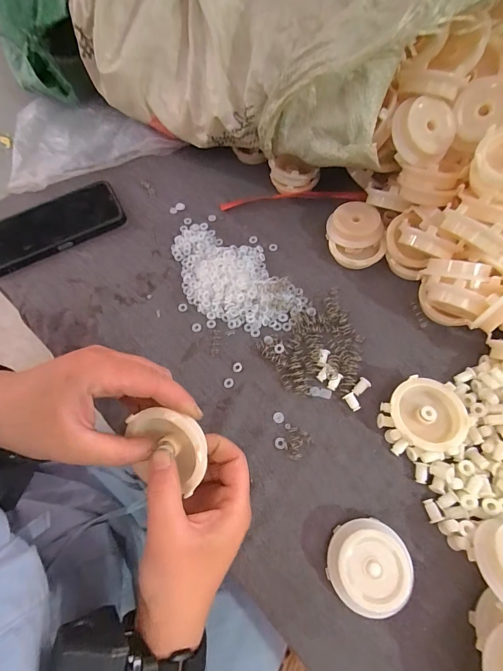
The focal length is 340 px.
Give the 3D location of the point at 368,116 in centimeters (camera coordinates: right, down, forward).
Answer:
(10.0, -18.9, 29.1)

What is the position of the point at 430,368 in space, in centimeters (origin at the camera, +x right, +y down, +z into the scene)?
(16.5, 3.1, 31.2)

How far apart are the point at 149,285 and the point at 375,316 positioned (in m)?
0.240

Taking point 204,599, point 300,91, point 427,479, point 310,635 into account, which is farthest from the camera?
point 300,91

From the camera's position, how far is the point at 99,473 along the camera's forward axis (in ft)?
1.272

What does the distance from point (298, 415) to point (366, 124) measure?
0.261 m

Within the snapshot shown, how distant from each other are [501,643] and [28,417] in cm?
30.7

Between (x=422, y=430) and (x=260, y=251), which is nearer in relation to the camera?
(x=422, y=430)

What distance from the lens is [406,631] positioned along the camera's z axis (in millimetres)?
231

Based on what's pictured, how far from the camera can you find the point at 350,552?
24.0cm

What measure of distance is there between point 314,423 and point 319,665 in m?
0.161

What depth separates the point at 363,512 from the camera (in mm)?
265

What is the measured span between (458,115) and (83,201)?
40.6cm

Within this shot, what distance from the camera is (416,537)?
0.838 feet

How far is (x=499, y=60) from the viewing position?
0.299 metres

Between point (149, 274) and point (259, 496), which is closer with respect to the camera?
point (259, 496)

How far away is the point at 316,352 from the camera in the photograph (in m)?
0.316

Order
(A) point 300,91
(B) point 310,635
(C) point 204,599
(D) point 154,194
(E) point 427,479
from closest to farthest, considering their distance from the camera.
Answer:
(C) point 204,599 → (B) point 310,635 → (E) point 427,479 → (A) point 300,91 → (D) point 154,194

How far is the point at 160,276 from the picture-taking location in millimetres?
372

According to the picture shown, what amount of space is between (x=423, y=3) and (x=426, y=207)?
146 millimetres

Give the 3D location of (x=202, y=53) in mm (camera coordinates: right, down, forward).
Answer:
(-53, -305, 365)

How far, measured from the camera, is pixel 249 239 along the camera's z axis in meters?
0.388

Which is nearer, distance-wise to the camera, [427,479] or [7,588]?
[7,588]
